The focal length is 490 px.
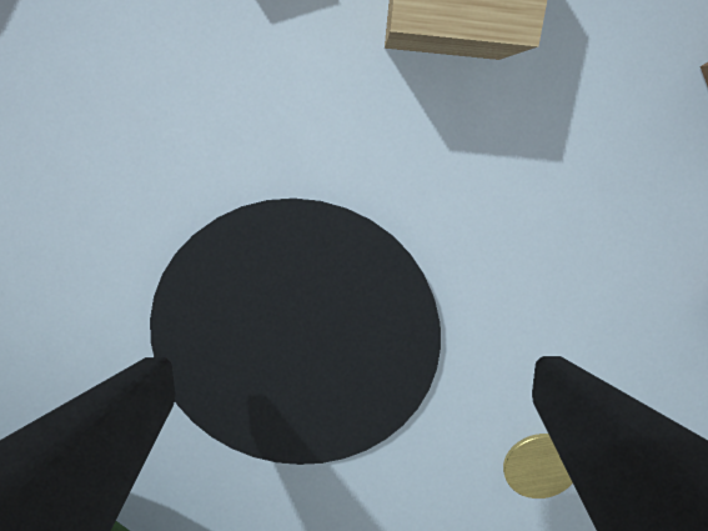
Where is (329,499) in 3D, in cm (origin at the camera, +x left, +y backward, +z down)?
(0.9, -17.2, 8.2)

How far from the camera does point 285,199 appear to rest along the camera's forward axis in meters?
0.139

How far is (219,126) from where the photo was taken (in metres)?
0.134

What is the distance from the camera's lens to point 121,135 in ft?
0.443

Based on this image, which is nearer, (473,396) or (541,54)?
(541,54)

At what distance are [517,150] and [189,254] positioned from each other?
97 mm

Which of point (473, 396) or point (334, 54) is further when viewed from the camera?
point (473, 396)

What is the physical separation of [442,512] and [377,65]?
14.9cm

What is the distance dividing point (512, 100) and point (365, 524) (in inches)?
5.85

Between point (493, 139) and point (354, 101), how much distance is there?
39 millimetres

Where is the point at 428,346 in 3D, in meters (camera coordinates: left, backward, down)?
(-0.023, -0.149, 0.025)

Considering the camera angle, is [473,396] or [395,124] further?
[473,396]

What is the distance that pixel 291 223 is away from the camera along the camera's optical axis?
0.452 ft

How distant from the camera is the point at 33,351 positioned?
0.156 meters

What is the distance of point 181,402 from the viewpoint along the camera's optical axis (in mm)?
156

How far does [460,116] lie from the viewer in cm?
13.2

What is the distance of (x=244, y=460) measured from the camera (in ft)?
0.550
